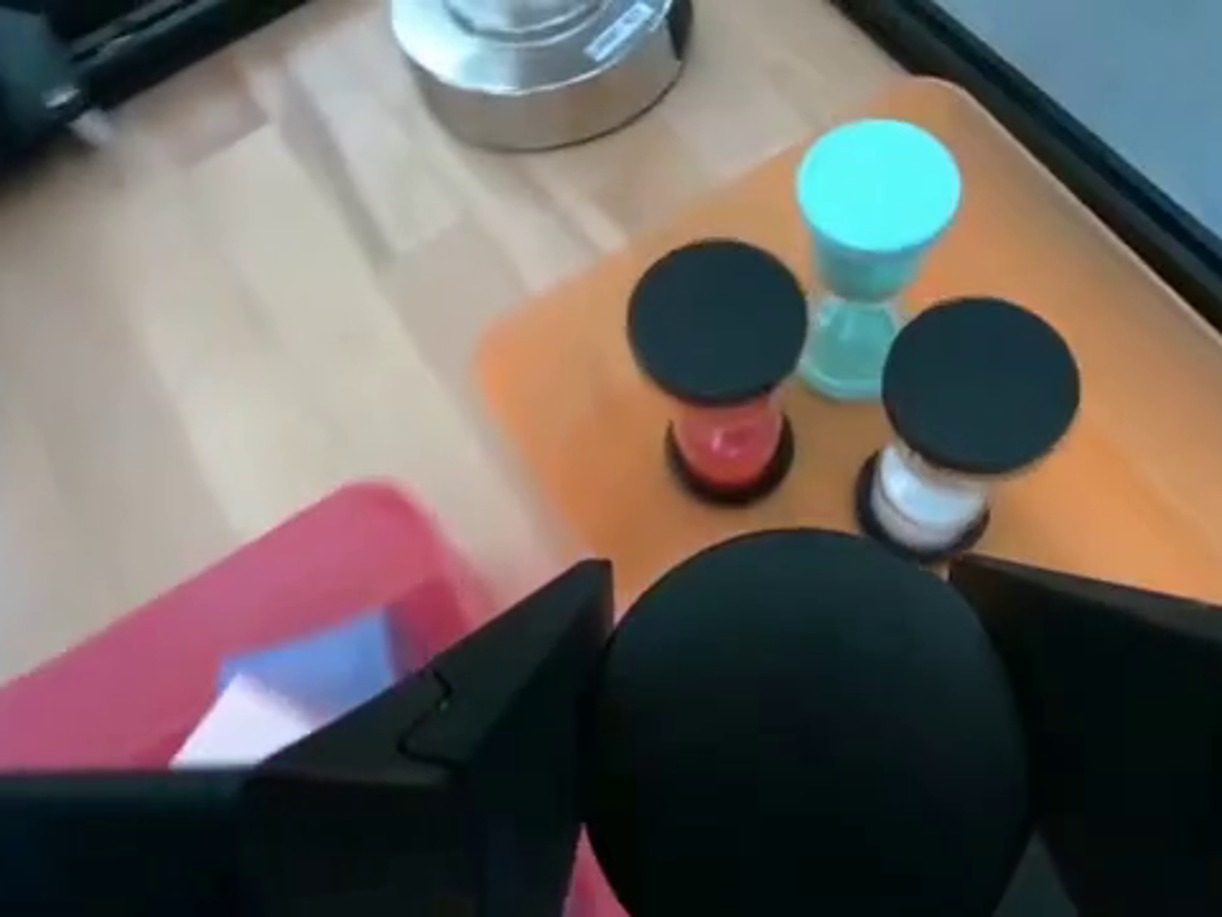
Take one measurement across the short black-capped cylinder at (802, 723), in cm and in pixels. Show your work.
Actual size ≈ 4.1 cm
Endpoints: (596, 723), (1019, 723)
Size in pixels = 1019 - 596 = 423 px
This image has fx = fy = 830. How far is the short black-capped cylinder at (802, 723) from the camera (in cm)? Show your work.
Distance = focal length * actual size / size in pixels = 830 * 4.1 / 423 = 8.0 cm
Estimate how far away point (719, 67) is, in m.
0.38
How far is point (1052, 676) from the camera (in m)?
0.08
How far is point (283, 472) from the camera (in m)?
0.32
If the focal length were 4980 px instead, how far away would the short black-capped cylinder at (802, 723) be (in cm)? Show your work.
Distance = focal length * actual size / size in pixels = 4980 * 4.1 / 423 = 48.3 cm
